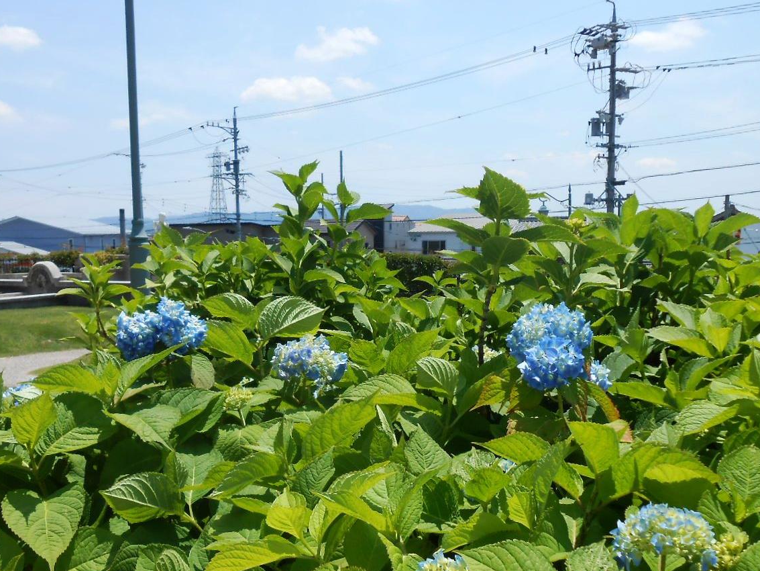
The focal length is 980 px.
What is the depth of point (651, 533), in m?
1.122
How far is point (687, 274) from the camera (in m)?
1.464
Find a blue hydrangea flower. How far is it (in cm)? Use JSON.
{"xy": [665, 537], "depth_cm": 111.8}
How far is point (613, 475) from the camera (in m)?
1.165
